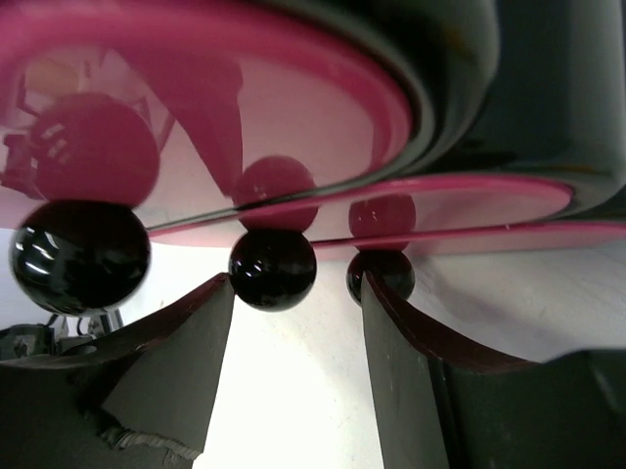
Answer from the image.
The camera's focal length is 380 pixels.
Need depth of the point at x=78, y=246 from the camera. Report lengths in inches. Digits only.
3.4
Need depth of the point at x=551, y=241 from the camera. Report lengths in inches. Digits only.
5.1
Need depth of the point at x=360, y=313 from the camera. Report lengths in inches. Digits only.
8.7
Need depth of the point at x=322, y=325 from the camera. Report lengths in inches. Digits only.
9.6
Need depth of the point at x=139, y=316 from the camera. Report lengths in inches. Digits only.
19.7
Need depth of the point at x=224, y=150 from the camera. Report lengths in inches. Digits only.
2.6
